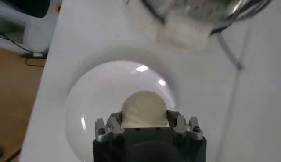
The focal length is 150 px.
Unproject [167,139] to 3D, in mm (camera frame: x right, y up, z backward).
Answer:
(27, -57, -148)

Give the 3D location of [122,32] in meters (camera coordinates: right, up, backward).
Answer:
(-0.056, 0.148, -0.419)

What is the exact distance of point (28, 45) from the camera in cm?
81.9

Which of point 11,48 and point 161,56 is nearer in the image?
point 161,56

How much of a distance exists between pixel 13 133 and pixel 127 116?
123.9 centimetres

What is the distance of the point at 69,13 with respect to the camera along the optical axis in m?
0.39

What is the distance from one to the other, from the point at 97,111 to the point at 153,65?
0.693 ft

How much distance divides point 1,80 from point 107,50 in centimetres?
105.4

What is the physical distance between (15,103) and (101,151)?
1234 millimetres

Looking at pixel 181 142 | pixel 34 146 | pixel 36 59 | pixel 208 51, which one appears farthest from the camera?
pixel 36 59

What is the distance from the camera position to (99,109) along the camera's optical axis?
0.41 metres

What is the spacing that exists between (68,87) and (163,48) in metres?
0.29

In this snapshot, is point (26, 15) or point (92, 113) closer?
point (92, 113)

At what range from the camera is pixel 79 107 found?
0.39 metres

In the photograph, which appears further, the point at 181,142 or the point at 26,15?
the point at 26,15

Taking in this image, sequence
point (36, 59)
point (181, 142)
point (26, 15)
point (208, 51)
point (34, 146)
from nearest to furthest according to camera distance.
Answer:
point (181, 142), point (34, 146), point (208, 51), point (26, 15), point (36, 59)

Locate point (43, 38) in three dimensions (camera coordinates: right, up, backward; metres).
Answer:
(-0.564, 0.263, -0.829)

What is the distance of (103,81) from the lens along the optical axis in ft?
1.32

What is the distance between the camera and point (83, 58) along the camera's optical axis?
39.8 cm

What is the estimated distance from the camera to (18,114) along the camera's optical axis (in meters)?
1.03

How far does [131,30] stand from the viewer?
0.42 meters

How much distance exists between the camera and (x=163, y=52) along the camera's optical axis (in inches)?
17.65

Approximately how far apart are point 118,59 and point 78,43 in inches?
4.58
